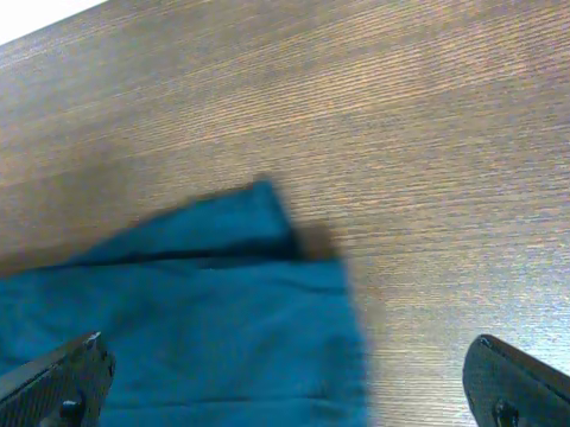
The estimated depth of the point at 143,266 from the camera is 0.329 metres.
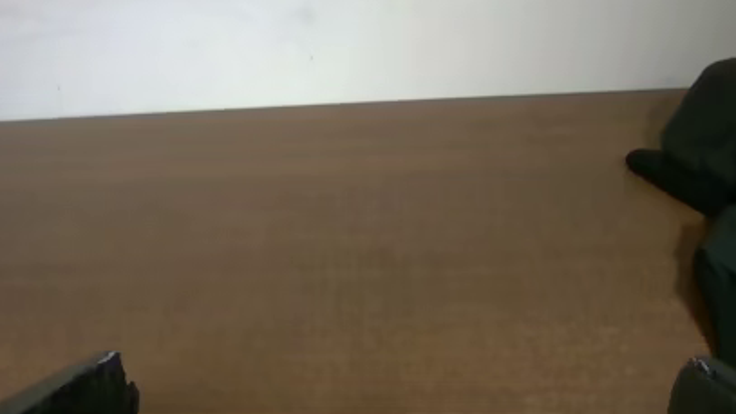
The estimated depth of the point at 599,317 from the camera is 0.339 metres.
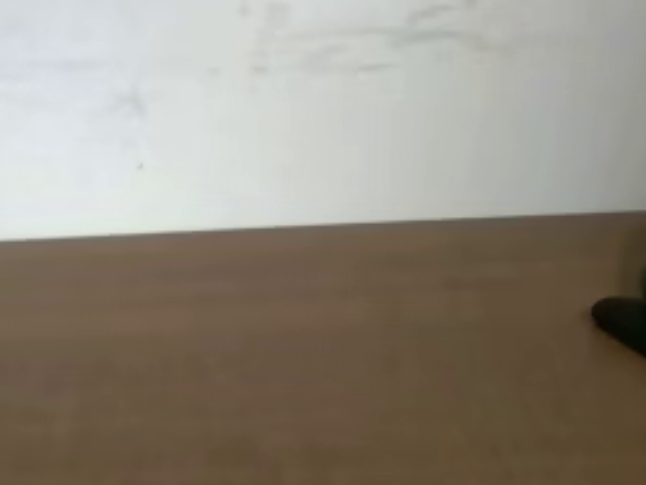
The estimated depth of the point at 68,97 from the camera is 0.588 metres.
